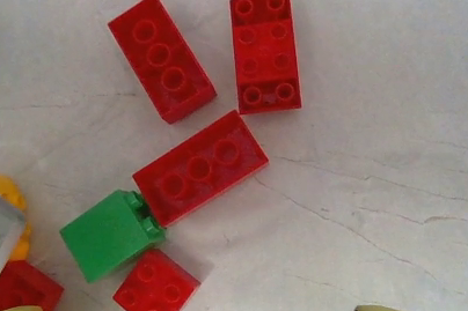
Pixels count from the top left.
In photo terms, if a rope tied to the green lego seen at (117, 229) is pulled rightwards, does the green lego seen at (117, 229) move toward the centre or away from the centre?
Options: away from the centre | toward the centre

toward the centre

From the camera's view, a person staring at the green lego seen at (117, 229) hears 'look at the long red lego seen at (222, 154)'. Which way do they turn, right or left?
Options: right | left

right

